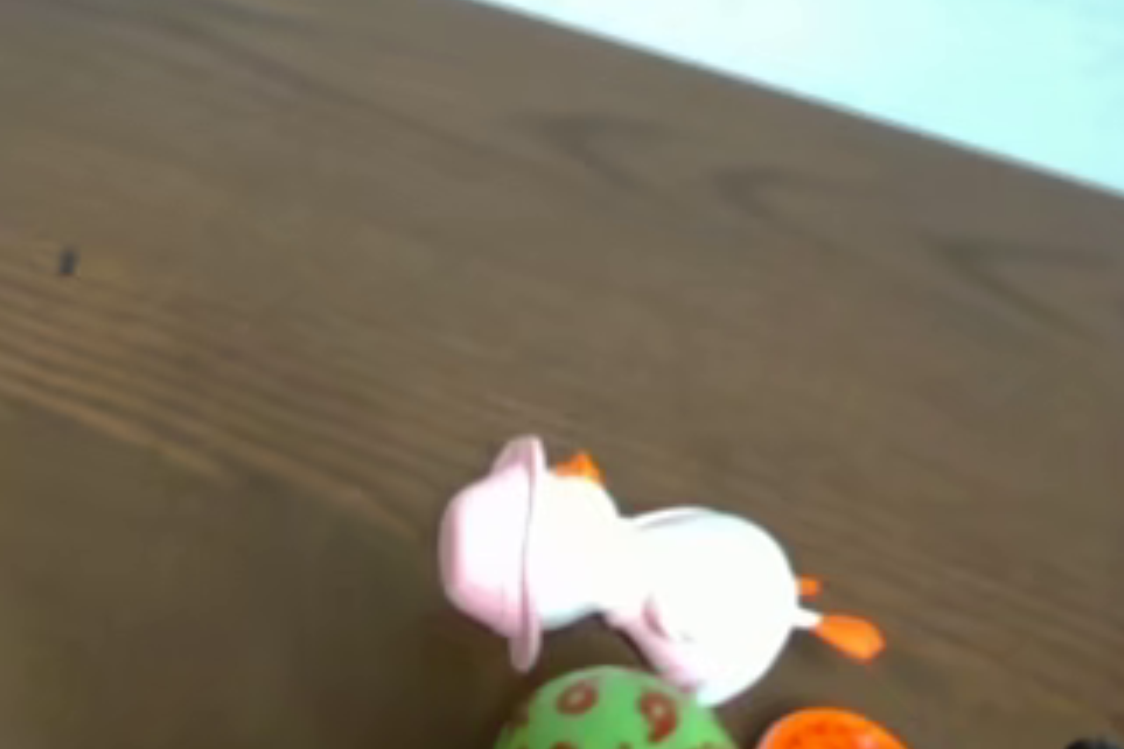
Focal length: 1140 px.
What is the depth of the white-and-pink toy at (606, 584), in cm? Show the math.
Physical size ≈ 10.6 cm
Edges: (442, 520), (778, 651)
Size in the image = sqrt((778 - 442)^2 + (651 - 520)^2) = 361 px
Distance from the camera = focal length * physical size / size in the image = 1140 * 10.6 / 361 = 33.5 cm
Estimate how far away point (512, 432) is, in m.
0.412
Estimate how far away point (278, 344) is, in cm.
41.7
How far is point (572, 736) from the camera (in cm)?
27.0
